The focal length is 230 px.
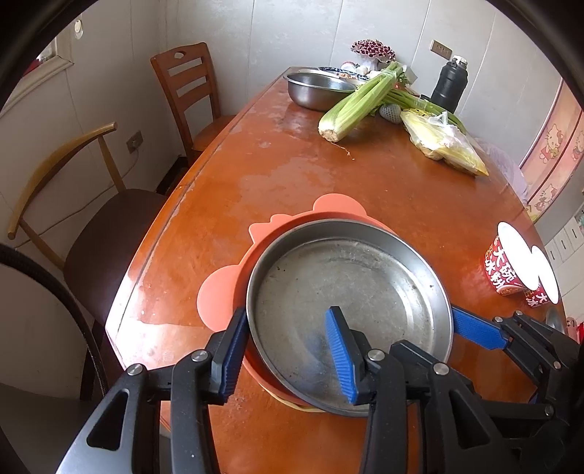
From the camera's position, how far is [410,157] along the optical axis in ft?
1.134

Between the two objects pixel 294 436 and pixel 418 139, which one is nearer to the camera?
pixel 294 436

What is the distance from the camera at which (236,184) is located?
24.8 centimetres

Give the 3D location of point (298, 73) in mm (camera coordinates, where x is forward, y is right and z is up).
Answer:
(404, 21, 431)

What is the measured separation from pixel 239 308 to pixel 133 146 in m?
1.125

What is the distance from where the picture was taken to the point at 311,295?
0.146 m

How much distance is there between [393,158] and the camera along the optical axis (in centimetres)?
32.9

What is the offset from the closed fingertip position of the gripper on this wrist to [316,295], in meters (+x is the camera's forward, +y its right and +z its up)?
(0.016, 0.018, 0.007)

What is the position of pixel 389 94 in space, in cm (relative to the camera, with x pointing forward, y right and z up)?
(39.4, 23.8, 38.1)

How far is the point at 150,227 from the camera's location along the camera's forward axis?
0.203 meters

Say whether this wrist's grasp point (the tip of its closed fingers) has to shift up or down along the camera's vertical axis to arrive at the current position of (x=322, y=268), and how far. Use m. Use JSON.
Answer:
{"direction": "up", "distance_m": 0.025}

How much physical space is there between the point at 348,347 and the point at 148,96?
127.5cm

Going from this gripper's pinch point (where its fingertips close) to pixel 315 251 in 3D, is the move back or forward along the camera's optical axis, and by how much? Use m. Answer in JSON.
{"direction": "forward", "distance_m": 0.031}

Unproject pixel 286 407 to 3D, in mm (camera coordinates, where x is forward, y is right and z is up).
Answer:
(132, -2, -108)

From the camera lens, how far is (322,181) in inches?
10.43

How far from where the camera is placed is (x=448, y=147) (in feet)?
1.022

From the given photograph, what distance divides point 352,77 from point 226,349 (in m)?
0.834

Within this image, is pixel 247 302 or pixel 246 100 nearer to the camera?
pixel 247 302

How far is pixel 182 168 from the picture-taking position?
1269 millimetres

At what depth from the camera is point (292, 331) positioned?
13.0 centimetres

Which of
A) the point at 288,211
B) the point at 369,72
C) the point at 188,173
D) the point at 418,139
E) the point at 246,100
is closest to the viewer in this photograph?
the point at 288,211

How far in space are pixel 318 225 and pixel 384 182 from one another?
0.613 ft

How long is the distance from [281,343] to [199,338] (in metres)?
0.071

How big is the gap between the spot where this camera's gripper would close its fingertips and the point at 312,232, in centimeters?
6.1

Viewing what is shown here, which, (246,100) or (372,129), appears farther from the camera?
(246,100)

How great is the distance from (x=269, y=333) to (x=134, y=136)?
3.750 ft

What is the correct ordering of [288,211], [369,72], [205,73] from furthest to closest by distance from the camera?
[205,73], [369,72], [288,211]
